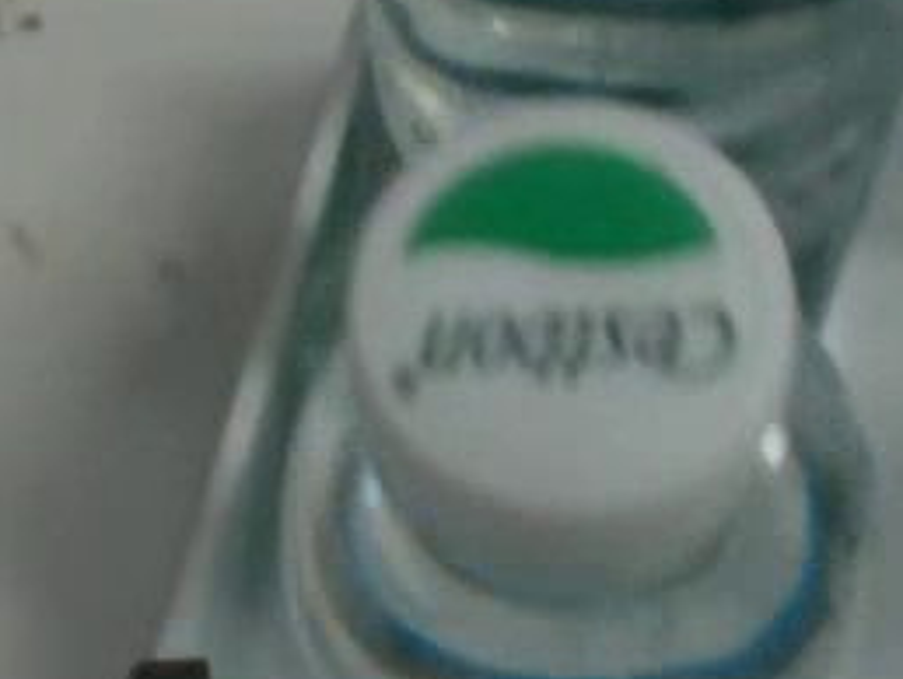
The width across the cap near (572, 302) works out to 1.2 in.
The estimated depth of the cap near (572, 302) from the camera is 5.9 in.
